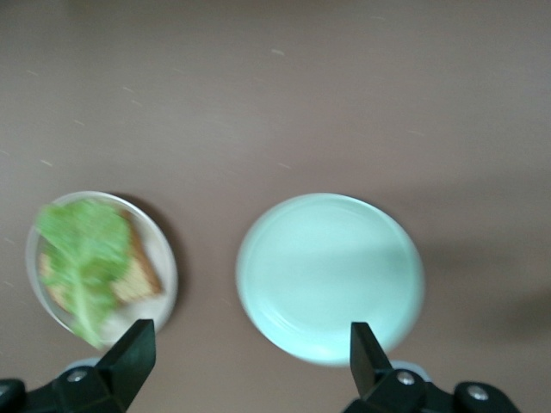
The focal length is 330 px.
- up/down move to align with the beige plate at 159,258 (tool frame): 0.03 m down
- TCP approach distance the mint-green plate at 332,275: 0.22 m
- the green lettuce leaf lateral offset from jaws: 0.22 m to the left
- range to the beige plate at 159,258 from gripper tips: 0.29 m
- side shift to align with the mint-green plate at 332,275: 0.08 m to the right
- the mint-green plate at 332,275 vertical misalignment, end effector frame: 0.05 m down
